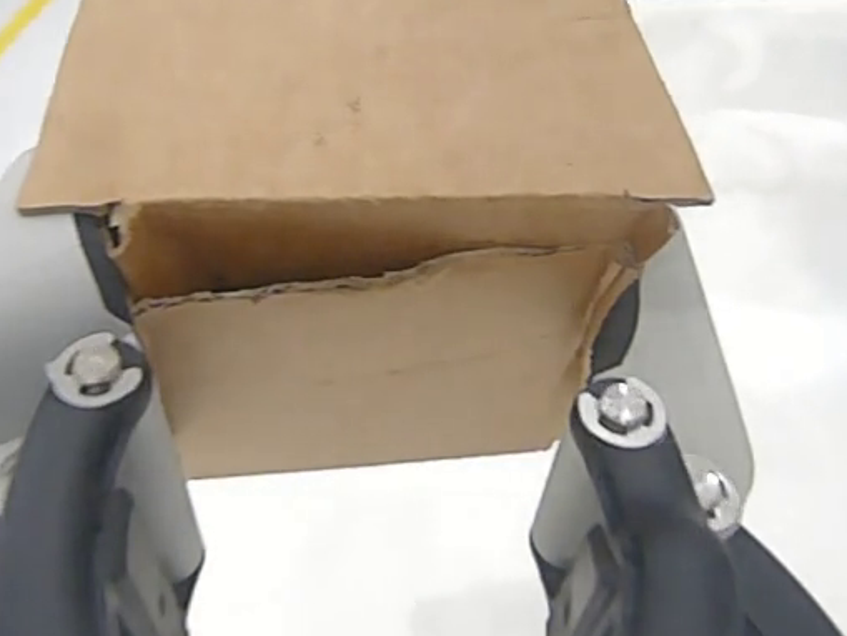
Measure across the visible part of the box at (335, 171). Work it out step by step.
Real span ≈ 8.5 cm
Edge pixels: (29, 171), (701, 171)
Span in the image = 701 − 29 = 672 px
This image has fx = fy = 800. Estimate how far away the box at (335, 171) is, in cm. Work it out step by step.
Distance from the camera = focal length × real span / span in the image = 800 × 8.5 / 672 = 10.1 cm
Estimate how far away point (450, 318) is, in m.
0.112
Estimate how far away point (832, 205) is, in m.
0.478
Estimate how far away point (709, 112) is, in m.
0.556
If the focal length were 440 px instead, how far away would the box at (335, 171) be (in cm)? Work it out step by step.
Distance from the camera = focal length × real span / span in the image = 440 × 8.5 / 672 = 5.6 cm
